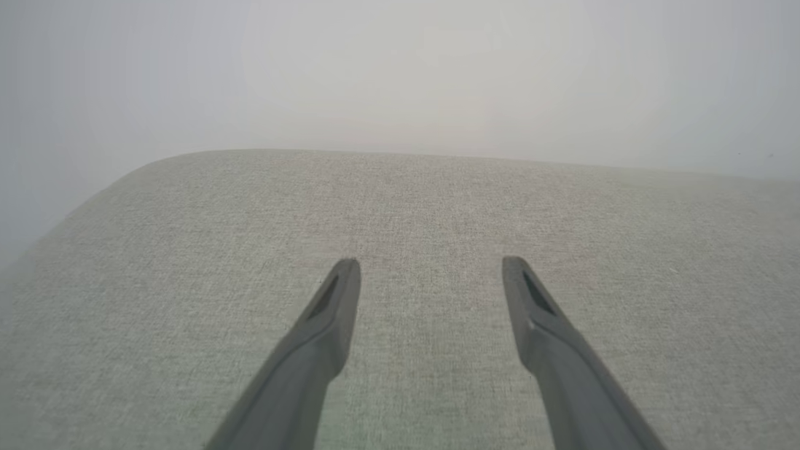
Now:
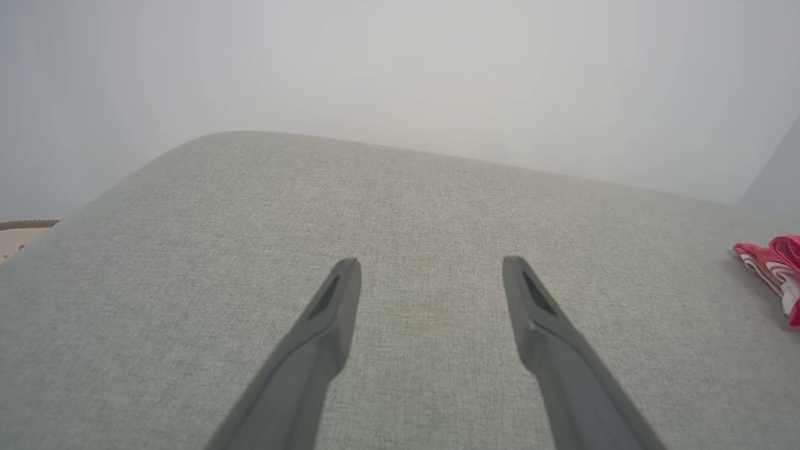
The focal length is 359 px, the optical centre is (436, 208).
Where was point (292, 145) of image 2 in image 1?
[252, 169]
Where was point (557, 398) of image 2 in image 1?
on the gripper
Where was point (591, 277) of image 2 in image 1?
[724, 369]
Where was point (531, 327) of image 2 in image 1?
on the gripper
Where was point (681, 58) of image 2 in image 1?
out of view
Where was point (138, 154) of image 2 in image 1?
[99, 185]
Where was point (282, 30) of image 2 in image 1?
[235, 15]
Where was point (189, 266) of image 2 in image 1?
[56, 432]
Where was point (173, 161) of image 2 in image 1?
[91, 213]
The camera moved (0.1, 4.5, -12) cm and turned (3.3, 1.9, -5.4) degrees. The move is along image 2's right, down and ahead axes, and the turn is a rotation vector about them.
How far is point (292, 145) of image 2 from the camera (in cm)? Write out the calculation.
Same point in image 1: (252, 169)
Lens distortion: small
Corrected for the turn = (252, 169) rotated by (-3.3, -1.9, 5.4) degrees = (241, 171)
Disparity in x = 241 - 292 = -51 px
Pixels from centre = 241 - 436 = -195 px
Depth = (focal length * move right - pixels from centre * move ahead) / disparity = (359 * 0.1 - (-195) * (-12)) / (-51) = (35.9 - 2340) / (-51) = -2304.1 / (-51) = 45.2 cm
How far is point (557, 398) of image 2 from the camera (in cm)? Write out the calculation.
Same point in image 1: it moves with the camera, so can't triangulate
Depth by eye ~ 6.9 cm
